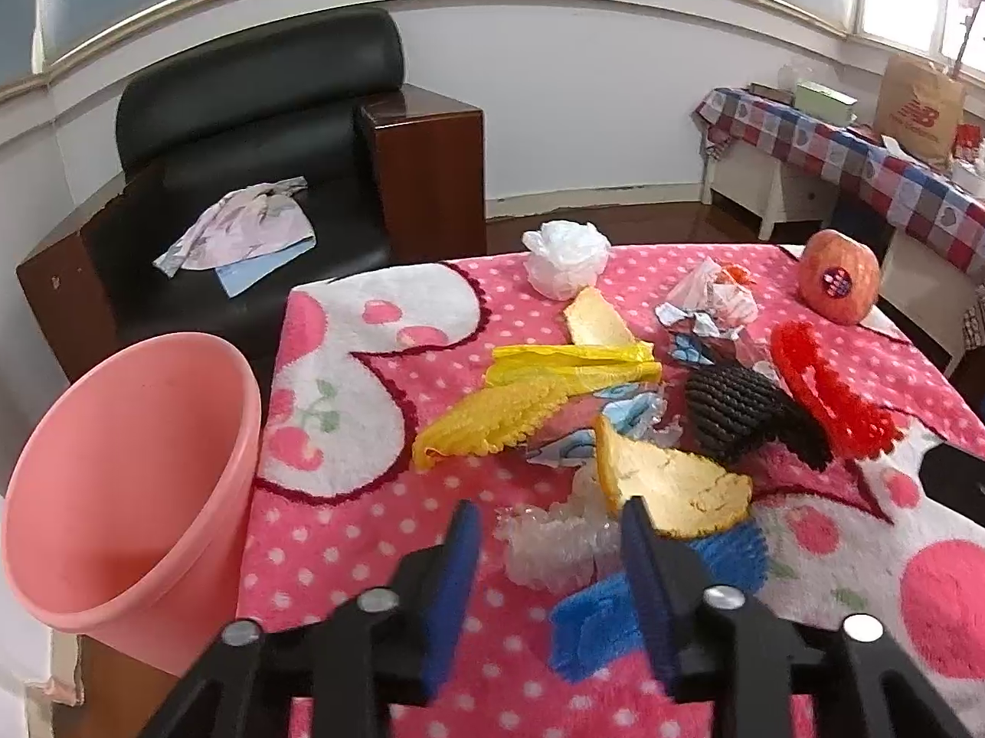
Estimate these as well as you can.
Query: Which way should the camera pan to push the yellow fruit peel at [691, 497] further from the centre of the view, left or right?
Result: Left
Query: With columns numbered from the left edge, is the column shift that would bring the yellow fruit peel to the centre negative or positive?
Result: Negative
